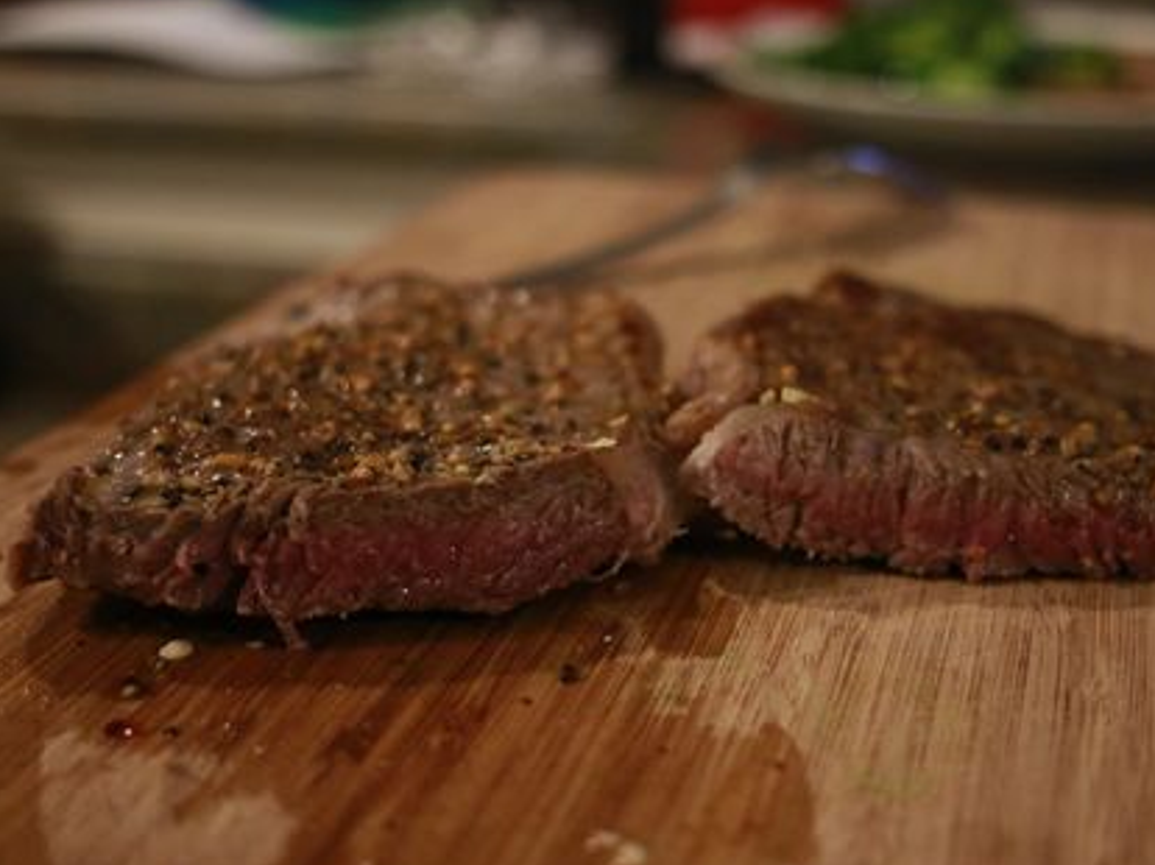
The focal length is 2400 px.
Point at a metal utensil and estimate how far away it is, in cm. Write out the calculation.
Position in the image: (743, 191)
Opposite edges: (503, 280), (927, 174)
Size in the image = sqrt((927 - 503)^2 + (280 - 174)^2) = 437 px
Physical size: about 9.7 cm
Distance = focal length * physical size / size in the image = 2400 * 9.7 / 437 = 53.3 cm
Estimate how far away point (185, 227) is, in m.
0.643
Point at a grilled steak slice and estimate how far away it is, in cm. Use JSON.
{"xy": [975, 447], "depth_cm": 37.1}
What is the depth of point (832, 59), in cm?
61.4
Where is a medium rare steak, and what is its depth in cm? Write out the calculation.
Position in the image: (380, 461)
Opposite edges: (29, 534), (659, 405)
Size in the image = sqrt((659 - 29)^2 + (534 - 405)^2) = 643 px
Physical size: about 9.7 cm
Distance = focal length * physical size / size in the image = 2400 * 9.7 / 643 = 36.2 cm
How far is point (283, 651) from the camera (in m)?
0.349
